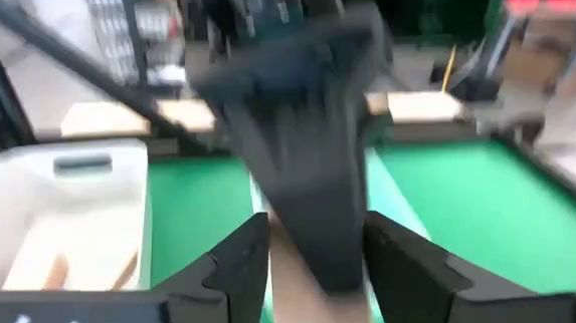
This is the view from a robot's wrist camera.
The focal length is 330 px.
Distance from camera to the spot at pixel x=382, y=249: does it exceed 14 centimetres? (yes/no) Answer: no
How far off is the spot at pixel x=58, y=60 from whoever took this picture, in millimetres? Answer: That's 327 millimetres.
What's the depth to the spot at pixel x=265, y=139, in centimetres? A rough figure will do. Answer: Estimated at 9 centimetres.
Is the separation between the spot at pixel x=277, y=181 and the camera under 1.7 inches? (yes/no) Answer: no
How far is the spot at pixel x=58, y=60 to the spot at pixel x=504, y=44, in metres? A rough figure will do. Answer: I get 3.14 metres.
